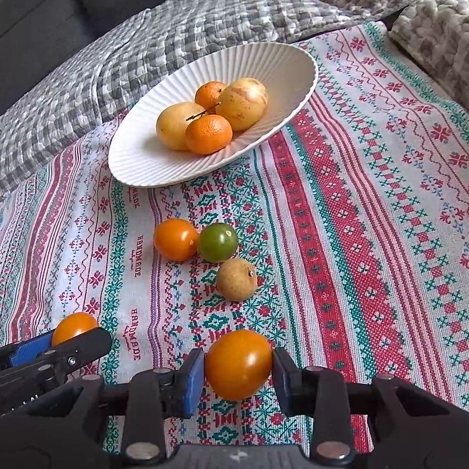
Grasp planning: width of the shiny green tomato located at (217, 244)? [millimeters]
27 mm
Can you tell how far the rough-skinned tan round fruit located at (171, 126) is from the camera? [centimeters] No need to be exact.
26 cm
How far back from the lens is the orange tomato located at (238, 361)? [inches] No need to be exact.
5 in
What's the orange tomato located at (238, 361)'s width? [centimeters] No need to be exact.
3 cm
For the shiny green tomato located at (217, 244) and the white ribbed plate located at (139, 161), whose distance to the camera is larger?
the white ribbed plate
